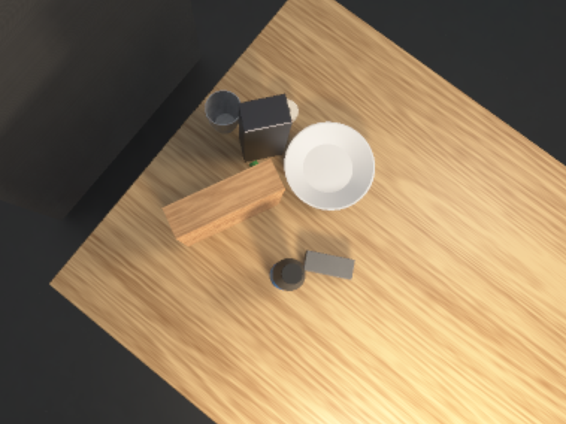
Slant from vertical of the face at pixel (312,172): 89 degrees
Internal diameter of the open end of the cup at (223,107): 0.06 metres
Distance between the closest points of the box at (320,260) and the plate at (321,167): 0.07 metres
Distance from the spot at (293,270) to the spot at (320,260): 0.14 metres
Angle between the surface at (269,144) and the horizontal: 90 degrees
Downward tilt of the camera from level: 80 degrees
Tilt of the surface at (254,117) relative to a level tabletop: 0 degrees
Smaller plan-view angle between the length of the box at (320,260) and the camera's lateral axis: 11 degrees
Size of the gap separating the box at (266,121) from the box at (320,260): 0.18 metres
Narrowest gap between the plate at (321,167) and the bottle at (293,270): 0.10 metres
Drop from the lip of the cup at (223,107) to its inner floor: 0.08 metres
